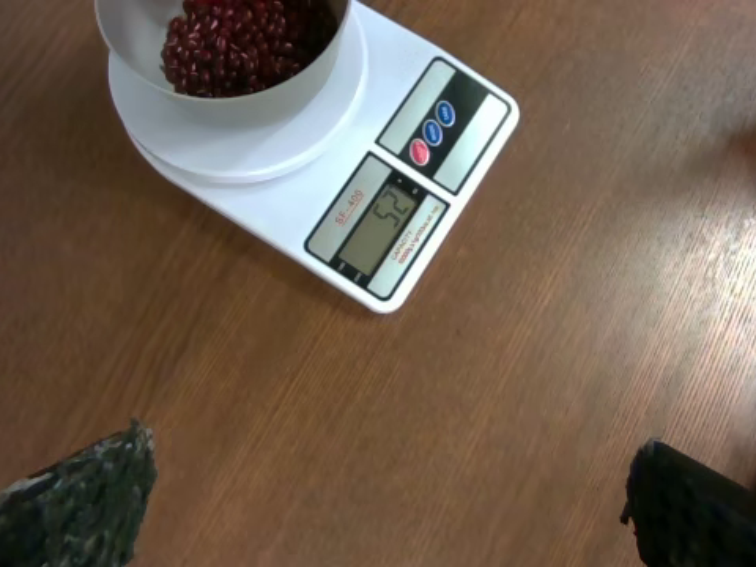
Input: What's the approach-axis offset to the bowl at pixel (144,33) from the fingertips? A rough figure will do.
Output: Roughly 22 centimeters.
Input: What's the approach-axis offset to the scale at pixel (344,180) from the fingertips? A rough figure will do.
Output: Roughly 21 centimeters.
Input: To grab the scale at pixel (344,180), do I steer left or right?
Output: From what I can see, left.
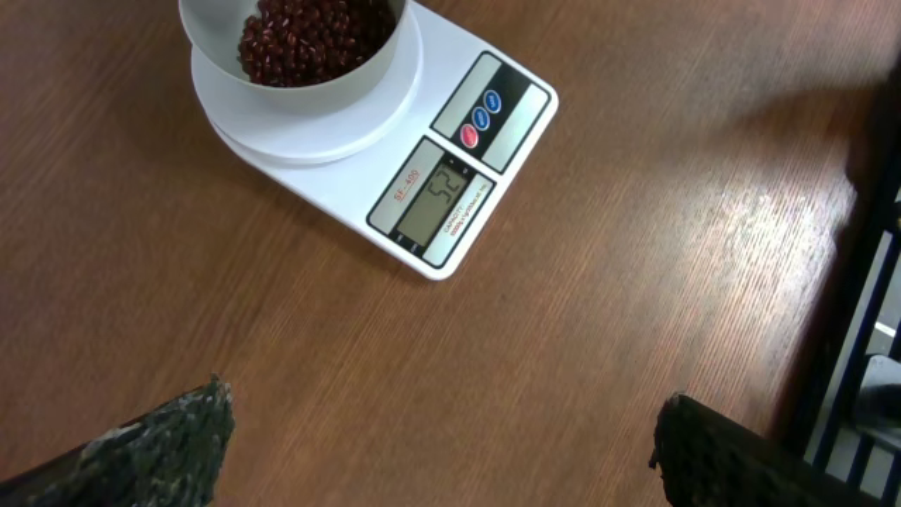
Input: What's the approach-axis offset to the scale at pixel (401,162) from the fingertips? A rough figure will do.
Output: Roughly 21 centimeters.
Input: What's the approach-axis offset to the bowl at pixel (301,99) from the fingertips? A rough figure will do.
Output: Roughly 18 centimeters.
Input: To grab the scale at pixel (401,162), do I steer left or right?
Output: From what I can see, left.
